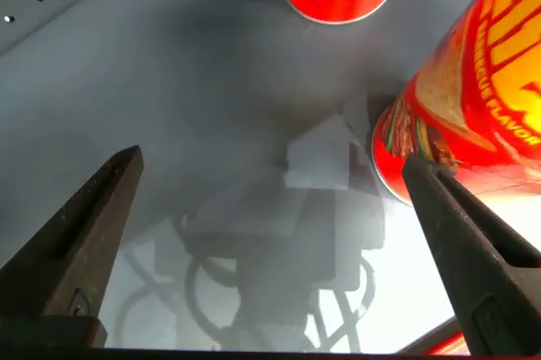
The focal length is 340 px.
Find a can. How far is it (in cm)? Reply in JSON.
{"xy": [331, 7], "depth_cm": 19.1}
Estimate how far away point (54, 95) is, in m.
0.224
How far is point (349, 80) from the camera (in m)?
0.196
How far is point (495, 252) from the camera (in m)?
0.081
